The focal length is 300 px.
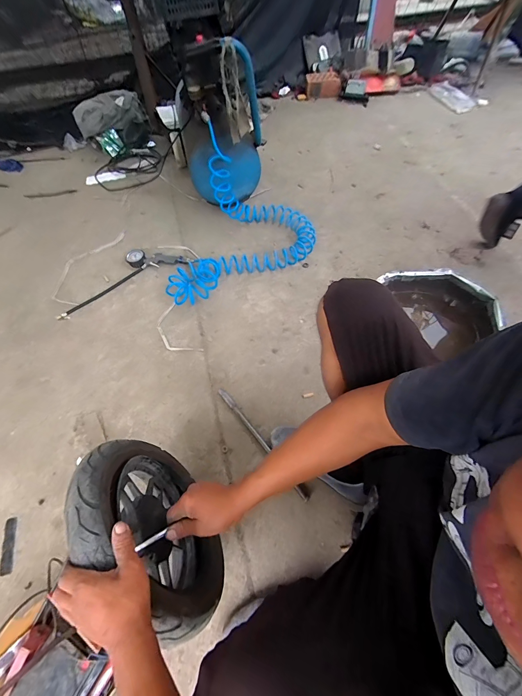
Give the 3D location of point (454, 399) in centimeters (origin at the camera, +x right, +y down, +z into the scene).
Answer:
(18.5, 4.9, 28.5)

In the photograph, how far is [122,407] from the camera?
2.800 ft

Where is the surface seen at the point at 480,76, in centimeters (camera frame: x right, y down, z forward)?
(76.7, -95.1, 104.0)

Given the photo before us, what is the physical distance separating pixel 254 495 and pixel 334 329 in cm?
28.6

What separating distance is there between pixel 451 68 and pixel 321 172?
550mm

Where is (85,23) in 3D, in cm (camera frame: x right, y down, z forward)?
(-74.4, -137.4, 125.9)

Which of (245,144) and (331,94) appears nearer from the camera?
(245,144)

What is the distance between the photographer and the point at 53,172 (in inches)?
53.22

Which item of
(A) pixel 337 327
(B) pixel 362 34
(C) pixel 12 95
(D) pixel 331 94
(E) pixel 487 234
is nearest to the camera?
(A) pixel 337 327

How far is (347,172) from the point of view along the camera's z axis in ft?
3.98

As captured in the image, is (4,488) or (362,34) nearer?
(4,488)

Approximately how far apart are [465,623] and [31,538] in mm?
867

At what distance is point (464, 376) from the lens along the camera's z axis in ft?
0.92

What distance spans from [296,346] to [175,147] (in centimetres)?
100.4

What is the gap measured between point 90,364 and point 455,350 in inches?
41.97

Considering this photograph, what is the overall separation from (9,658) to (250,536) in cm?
48.2

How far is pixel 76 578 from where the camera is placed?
1.203 feet

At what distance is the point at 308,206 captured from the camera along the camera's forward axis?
3.835 feet

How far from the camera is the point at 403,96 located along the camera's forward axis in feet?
3.84

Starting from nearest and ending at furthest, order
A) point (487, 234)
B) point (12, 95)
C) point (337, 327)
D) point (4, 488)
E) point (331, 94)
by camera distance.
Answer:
point (337, 327), point (4, 488), point (487, 234), point (331, 94), point (12, 95)

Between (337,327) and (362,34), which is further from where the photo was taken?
(362,34)

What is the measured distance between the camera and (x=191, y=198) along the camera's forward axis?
124.3 centimetres

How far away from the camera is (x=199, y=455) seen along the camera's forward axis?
78.3cm
